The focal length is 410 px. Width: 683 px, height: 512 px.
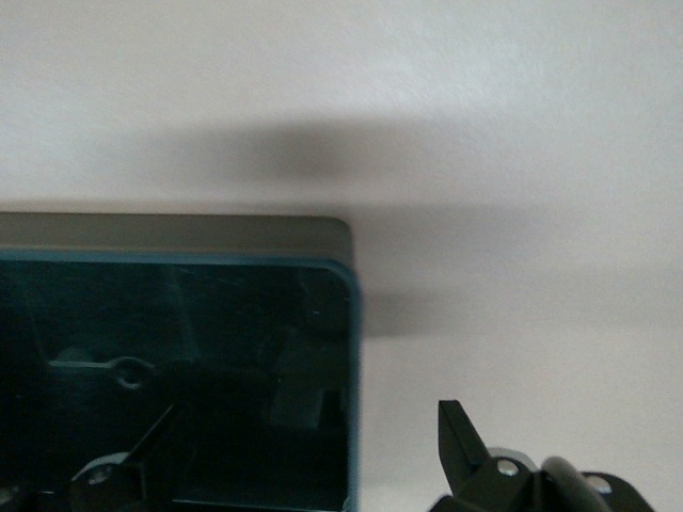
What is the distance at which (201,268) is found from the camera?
240 millimetres

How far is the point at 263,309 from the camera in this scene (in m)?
0.247

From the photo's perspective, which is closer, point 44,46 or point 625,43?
point 625,43

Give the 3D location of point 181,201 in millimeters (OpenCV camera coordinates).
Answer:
(-93, -33, 237)

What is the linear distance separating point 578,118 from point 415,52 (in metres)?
0.088

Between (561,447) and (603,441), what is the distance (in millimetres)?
26

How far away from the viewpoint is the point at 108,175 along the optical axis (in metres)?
0.236

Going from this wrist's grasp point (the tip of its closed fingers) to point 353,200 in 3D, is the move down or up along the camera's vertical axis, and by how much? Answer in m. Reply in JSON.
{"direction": "up", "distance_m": 0.092}

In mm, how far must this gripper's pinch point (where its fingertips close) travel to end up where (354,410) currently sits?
50

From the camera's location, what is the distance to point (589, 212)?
219 millimetres

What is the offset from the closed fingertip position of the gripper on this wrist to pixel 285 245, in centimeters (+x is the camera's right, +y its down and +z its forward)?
(-1.7, -6.5, 3.0)

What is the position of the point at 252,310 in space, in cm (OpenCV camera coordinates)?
(-5.5, 3.2, 24.8)

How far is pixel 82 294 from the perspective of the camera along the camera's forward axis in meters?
0.252

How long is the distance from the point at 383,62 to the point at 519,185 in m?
0.095

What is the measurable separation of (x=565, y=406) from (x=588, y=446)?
0.116ft

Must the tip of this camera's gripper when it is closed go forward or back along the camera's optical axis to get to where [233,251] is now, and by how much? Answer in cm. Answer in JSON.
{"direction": "forward", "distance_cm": 2.4}

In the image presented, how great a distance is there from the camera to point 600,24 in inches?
7.56

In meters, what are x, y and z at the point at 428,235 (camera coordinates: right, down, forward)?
(0.047, -0.013, 0.231)

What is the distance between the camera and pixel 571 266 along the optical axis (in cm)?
22.9

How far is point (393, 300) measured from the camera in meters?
0.245

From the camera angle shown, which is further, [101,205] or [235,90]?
[101,205]

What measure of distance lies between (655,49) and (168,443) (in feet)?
0.862

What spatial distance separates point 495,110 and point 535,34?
0.037 meters

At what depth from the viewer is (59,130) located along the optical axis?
23.0 centimetres
